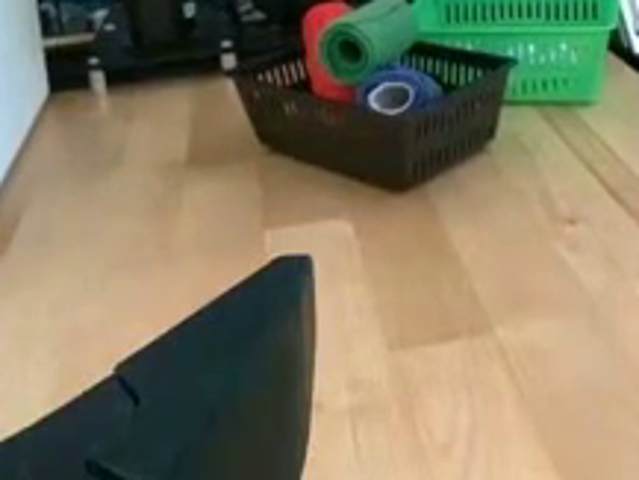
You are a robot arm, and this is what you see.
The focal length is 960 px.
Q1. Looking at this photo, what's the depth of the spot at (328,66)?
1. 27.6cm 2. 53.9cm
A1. 2

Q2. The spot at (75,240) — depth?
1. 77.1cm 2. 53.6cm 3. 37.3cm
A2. 2

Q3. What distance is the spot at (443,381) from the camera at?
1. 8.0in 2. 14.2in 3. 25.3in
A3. 2

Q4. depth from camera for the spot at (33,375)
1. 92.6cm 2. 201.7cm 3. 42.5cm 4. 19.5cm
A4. 3

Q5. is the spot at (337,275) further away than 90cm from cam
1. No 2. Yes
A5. 1

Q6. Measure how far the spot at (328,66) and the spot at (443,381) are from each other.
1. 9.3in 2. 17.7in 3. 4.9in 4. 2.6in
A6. 1

